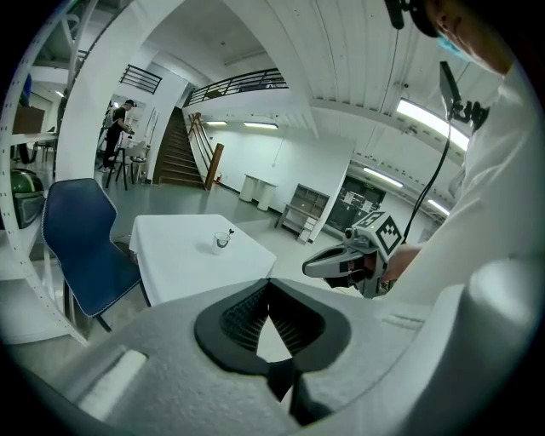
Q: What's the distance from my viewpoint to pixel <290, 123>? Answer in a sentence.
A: In this image, the depth of pixel <290, 123> is roughly 3.18 m.
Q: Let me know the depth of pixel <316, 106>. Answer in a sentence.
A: The distance from the camera to pixel <316, 106> is 1.88 m.
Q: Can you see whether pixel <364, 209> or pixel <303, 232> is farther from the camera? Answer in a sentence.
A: Between pixel <364, 209> and pixel <303, 232>, the object deeper in the scene is pixel <364, 209>.
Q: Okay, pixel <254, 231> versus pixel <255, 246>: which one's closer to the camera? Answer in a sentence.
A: Between pixel <254, 231> and pixel <255, 246>, the one more in the foreground is pixel <255, 246>.
